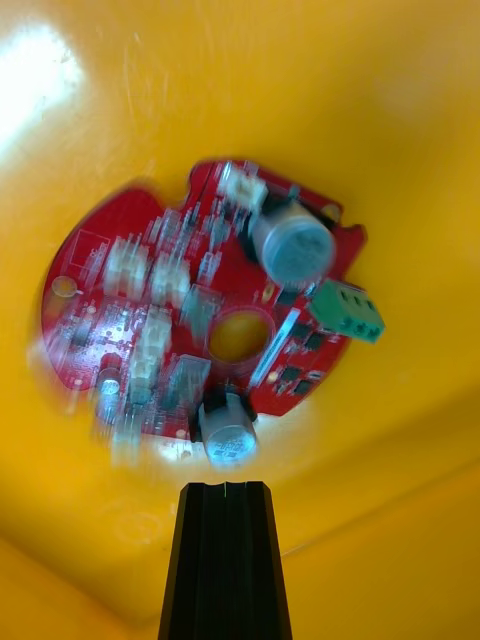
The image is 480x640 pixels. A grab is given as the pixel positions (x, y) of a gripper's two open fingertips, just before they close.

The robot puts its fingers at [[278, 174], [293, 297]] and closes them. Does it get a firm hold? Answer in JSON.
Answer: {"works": true}

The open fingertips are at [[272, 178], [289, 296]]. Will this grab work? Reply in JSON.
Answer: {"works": true}

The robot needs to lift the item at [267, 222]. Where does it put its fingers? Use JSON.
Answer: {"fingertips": [[230, 292], [344, 184]]}

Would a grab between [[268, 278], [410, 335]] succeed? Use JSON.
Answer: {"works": false, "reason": "blocked"}

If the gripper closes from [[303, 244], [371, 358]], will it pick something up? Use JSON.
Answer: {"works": false, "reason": "blocked"}

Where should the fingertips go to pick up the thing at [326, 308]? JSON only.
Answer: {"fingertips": [[318, 351], [374, 259]]}

